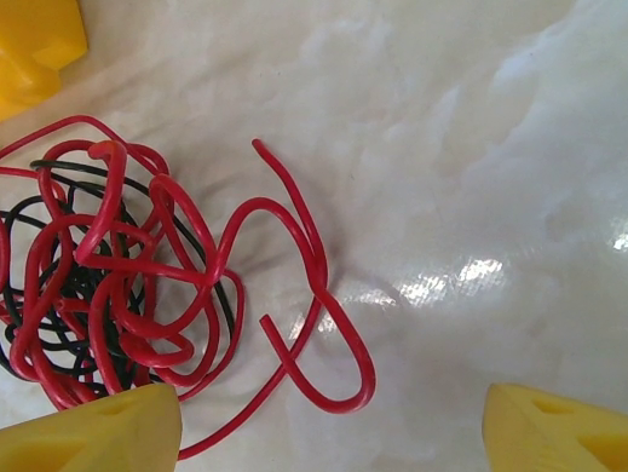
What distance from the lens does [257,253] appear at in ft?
0.448

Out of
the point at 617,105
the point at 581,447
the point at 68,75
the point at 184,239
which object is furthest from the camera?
the point at 68,75

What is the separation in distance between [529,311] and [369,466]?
5.7 cm

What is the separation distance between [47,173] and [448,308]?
11.0 cm

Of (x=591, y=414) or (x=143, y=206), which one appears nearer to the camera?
(x=591, y=414)

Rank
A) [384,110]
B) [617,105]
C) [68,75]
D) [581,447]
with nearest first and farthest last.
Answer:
[581,447]
[617,105]
[384,110]
[68,75]

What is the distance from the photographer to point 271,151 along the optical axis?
0.443 ft

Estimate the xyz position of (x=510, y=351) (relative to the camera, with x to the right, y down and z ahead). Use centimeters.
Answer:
(4.5, 2.7, 10.8)

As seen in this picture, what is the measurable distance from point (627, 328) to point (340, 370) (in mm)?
67

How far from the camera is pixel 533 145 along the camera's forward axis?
0.106m

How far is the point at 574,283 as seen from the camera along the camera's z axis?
4.05 inches

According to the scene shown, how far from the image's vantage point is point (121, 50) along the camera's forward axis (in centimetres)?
15.9

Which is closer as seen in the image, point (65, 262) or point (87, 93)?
point (65, 262)

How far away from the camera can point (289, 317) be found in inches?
5.21

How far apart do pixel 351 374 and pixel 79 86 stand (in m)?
0.135

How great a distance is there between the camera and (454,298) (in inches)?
4.47

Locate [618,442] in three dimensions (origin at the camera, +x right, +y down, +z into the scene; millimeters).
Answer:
(46, 31, 70)

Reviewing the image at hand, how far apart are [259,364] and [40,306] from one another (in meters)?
0.057

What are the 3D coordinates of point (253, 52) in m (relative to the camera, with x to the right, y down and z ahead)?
(-0.018, -0.053, 0.138)

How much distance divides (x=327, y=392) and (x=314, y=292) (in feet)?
0.095

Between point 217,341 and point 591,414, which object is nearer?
point 591,414

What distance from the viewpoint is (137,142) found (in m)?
0.156

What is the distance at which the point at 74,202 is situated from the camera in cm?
16.7
